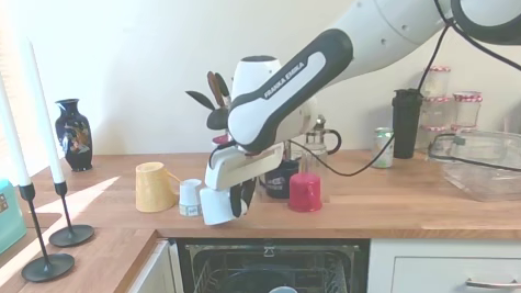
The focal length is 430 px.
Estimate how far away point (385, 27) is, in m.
0.568
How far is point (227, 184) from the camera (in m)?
0.886
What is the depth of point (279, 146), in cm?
94.3
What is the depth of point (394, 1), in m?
0.545
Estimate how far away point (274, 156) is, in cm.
95.5
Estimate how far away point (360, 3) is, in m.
0.587
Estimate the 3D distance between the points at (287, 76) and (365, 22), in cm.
12.6
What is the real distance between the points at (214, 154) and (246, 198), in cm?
17.0
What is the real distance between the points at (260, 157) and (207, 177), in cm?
12.9
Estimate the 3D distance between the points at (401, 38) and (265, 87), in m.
0.202
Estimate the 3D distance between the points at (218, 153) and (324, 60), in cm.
30.2
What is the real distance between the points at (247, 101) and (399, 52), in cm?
23.4
